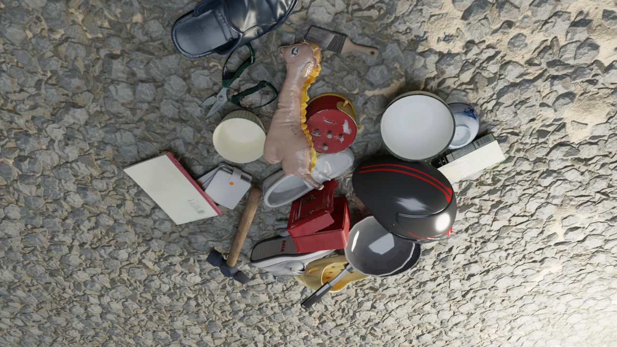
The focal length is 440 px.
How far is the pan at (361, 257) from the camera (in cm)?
113.7
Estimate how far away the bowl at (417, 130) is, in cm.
92.8
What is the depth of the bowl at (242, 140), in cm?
95.7
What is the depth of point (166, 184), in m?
1.067
